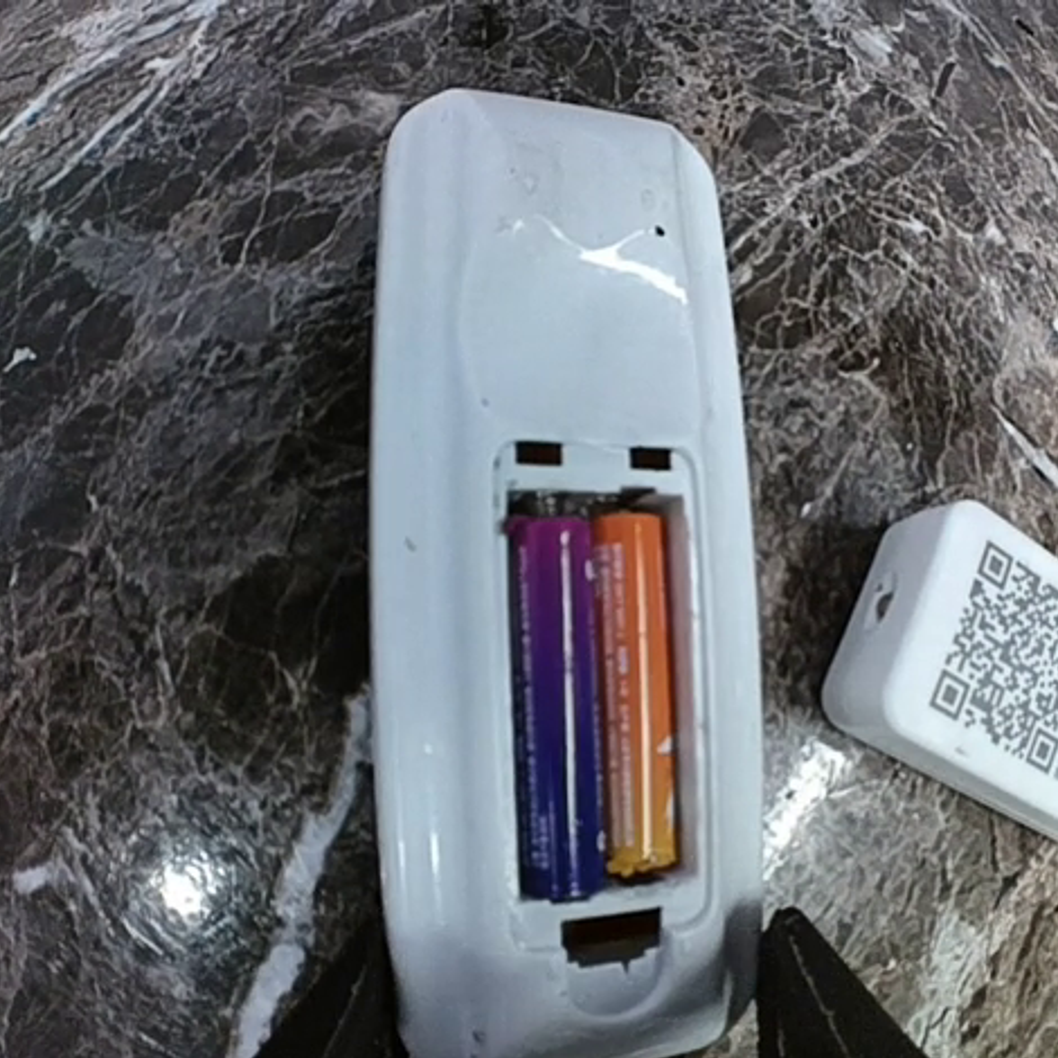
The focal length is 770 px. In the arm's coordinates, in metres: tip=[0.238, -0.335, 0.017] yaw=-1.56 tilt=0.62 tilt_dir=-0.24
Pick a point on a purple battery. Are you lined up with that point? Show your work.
Purple battery: at (552, 602)
Where the gripper would land if lowered vertically: (584, 952)
Offset right in the picture ≈ -0.007 m
Offset up in the picture ≈ 0.045 m
Picture right, in the arm's axes = (cos(yaw), sin(yaw)) = (cos(-1.56), sin(-1.56)) = (0.011, -1.000)
Picture up, in the arm's axes = (-sin(yaw), cos(yaw)) = (1.000, 0.011)
Move = offset right · picture right + offset up · picture up = -0.007 · (0.011, -1.000) + 0.045 · (1.000, 0.011) = (0.045, 0.007) m
Goal = tip + move = (0.238, -0.335) + (0.045, 0.007) = (0.283, -0.328) m
Length of the move = √(0.045² + 0.007²) = 0.046 m
Lined up (within 0.02 m)? 0.046 ≥ 0.02, so no
